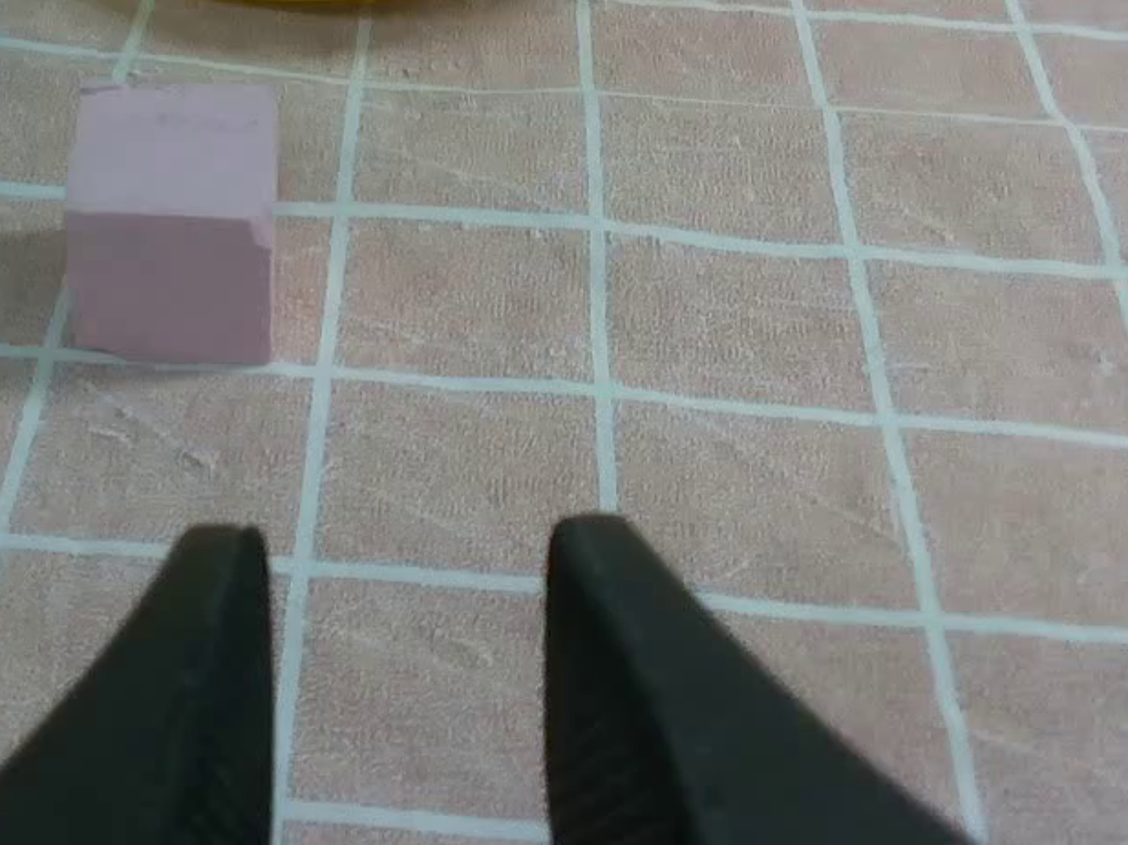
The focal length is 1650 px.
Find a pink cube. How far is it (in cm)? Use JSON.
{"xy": [174, 224], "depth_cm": 26.4}
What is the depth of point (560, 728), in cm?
11.0
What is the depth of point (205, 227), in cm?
26.4
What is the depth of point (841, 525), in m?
0.264
